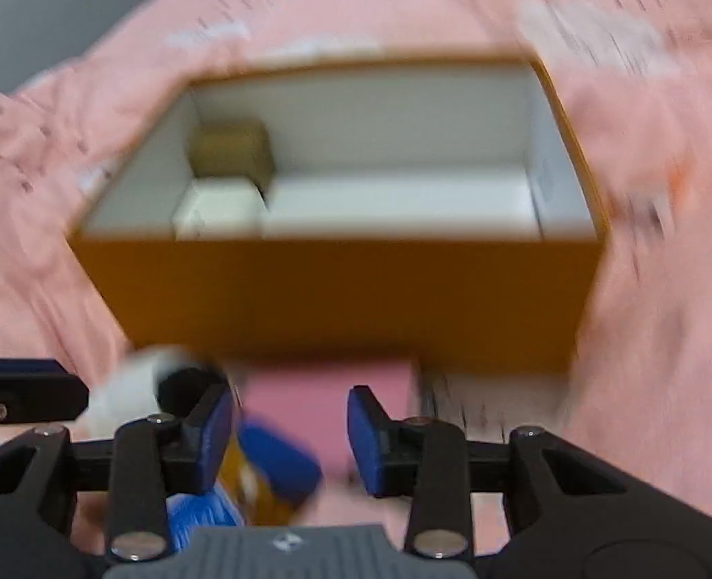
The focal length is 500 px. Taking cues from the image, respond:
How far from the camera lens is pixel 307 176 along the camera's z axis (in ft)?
1.537

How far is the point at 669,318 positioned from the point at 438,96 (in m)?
0.261

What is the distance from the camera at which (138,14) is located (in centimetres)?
83.6

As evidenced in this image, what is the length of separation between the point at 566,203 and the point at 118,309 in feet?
0.986

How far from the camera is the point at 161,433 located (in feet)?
0.294

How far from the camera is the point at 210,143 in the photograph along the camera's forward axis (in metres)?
0.429

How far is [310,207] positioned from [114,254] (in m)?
0.198

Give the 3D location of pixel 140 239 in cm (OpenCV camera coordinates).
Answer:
(-12.0, -2.8, 26.8)

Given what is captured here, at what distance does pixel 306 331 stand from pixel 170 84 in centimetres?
43.2

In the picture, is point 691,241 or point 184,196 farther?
point 184,196

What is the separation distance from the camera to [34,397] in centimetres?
14.3

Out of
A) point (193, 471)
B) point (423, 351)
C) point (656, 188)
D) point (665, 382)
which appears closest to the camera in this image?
point (193, 471)

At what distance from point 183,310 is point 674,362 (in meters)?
0.286

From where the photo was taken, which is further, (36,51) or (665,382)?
(36,51)

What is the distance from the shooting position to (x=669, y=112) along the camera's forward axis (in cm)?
37.3

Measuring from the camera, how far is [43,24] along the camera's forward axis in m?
1.343

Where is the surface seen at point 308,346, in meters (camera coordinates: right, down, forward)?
(-0.030, 0.036, 0.320)

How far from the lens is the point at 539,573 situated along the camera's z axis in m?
0.051

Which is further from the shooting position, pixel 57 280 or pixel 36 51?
pixel 36 51

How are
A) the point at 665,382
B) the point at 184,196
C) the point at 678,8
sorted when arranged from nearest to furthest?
the point at 665,382 → the point at 184,196 → the point at 678,8

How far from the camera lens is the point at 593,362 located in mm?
278

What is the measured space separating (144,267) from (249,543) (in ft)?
0.849

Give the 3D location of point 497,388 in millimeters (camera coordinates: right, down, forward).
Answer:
(91, 62, 315)
